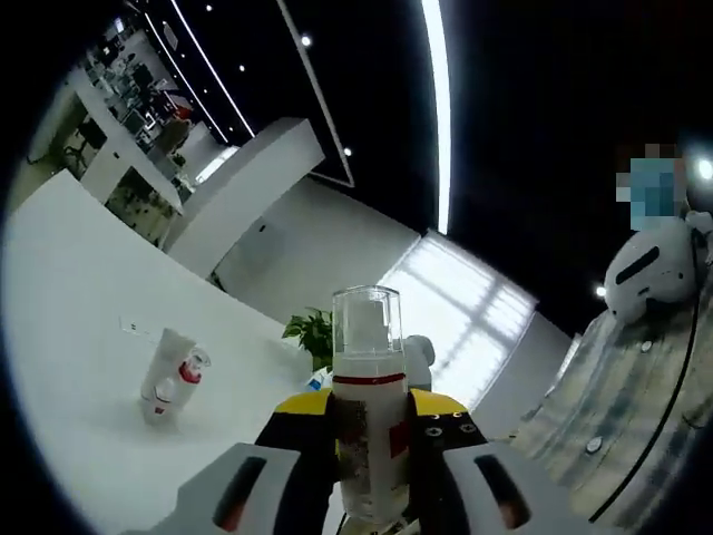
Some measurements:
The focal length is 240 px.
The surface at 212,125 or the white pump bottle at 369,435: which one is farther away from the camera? surface at 212,125
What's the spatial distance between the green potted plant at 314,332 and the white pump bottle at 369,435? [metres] 1.001
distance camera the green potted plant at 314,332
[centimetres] 104.4
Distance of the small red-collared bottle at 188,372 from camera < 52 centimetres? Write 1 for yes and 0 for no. 1
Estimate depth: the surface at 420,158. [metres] 2.321
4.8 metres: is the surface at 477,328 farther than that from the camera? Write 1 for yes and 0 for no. 0
